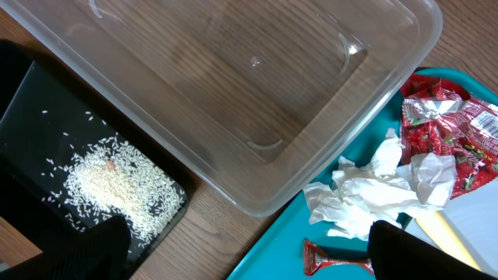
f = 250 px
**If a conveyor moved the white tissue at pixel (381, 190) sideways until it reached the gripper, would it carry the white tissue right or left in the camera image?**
left

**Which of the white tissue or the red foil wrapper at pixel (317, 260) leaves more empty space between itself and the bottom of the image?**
the white tissue

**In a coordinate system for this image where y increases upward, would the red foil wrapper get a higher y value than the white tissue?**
no

